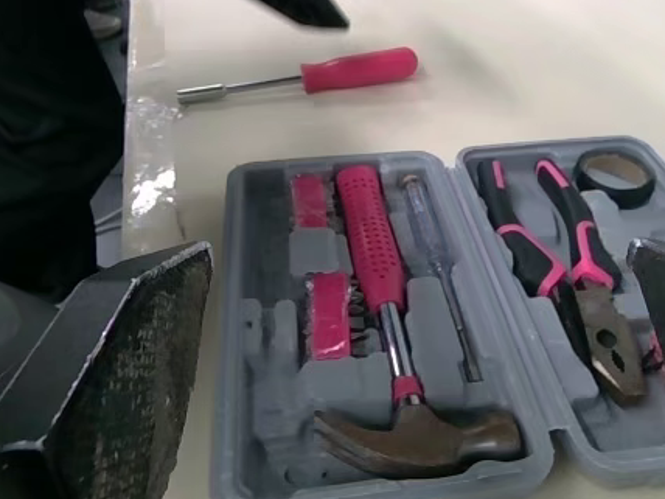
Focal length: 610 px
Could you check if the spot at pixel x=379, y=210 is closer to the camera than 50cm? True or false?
True
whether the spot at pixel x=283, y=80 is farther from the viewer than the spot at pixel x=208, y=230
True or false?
True
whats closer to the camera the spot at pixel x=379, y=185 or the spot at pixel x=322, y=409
The spot at pixel x=322, y=409
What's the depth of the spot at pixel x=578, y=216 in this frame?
About 29.8cm
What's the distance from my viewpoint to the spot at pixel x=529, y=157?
About 34.0cm
